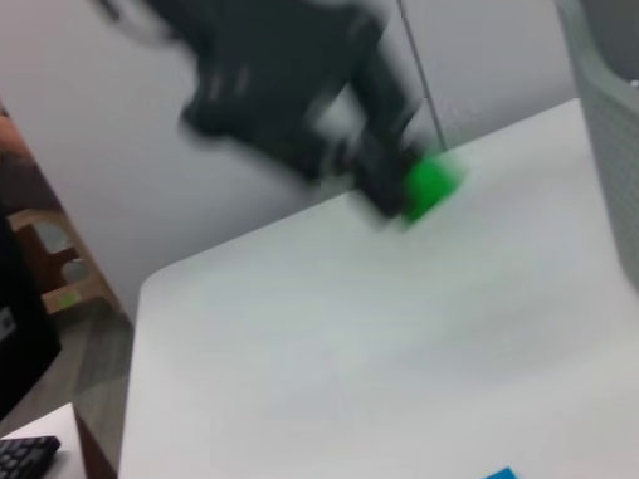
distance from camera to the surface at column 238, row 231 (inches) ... 32.5
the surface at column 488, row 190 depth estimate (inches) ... 26.0
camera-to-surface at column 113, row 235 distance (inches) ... 32.2
